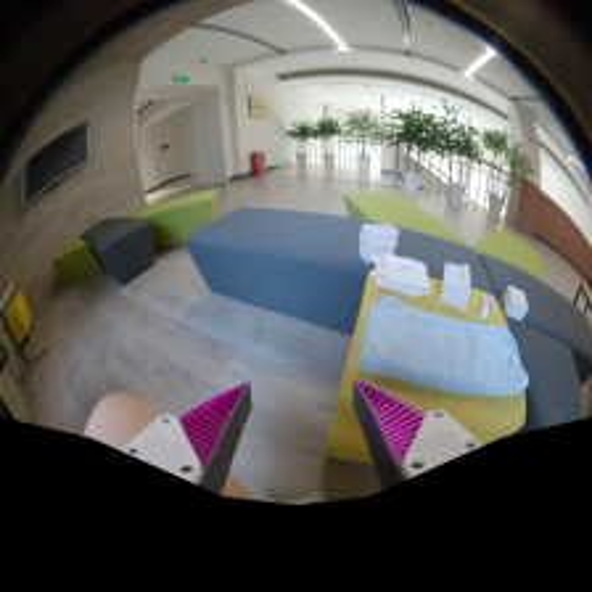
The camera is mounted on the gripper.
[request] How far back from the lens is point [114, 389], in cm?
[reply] Approximately 71.0 centimetres
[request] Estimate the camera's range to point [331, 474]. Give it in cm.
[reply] Approximately 52.3 centimetres
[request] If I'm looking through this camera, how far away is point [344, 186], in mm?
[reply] Approximately 3803 millimetres
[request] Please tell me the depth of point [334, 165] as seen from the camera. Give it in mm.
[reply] Approximately 5561 millimetres
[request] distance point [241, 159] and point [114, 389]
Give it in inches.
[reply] Approximately 208.7 inches
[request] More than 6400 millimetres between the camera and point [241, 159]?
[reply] No
